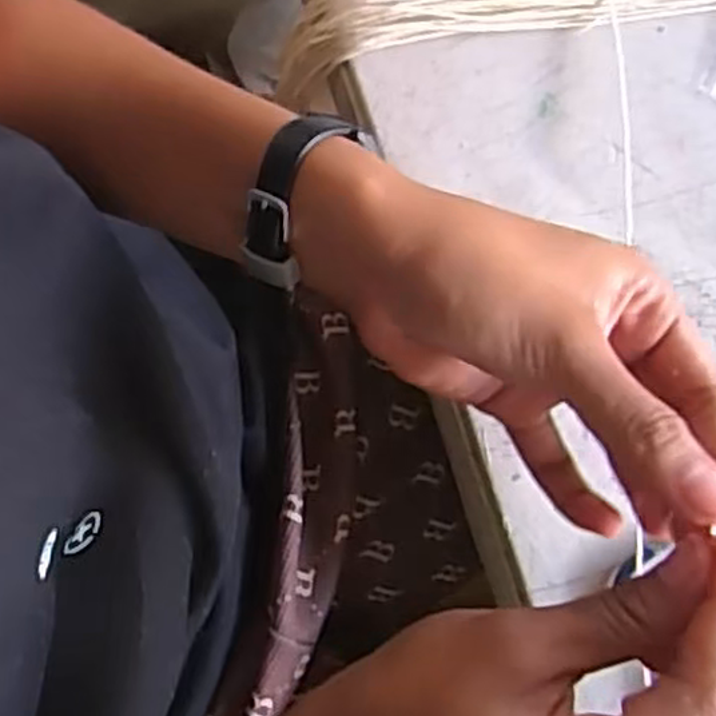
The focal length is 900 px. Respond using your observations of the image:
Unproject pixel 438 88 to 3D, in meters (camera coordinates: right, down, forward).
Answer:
(0.040, -0.132, 0.426)

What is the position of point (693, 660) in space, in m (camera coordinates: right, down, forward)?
(0.083, 0.073, 0.229)

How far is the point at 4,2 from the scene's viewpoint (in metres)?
0.342

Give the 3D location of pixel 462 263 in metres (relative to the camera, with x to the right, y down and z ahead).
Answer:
(0.030, -0.028, 0.253)

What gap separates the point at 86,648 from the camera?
0.354m

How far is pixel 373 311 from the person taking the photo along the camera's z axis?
0.278 metres

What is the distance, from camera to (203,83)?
1.018ft

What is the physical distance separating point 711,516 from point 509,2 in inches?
11.31

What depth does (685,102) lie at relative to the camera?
1.416ft

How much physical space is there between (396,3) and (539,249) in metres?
0.214

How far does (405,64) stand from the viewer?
423 mm

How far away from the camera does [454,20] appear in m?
0.422

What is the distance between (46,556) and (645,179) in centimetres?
31.3

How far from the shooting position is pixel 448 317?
25.7cm

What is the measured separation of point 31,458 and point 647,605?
17.7 cm

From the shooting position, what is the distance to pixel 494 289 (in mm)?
251
